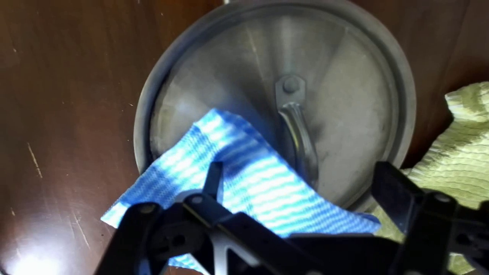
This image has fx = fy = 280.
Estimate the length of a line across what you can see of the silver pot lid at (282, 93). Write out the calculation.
Physical size ≈ 17.7 cm
Opposite edges: (152, 71), (414, 116)
Apparent size = √((414 - 152)² + (116 - 71)²) = 266 px
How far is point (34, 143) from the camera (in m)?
0.25
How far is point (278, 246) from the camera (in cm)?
8.1
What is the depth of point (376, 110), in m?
0.20
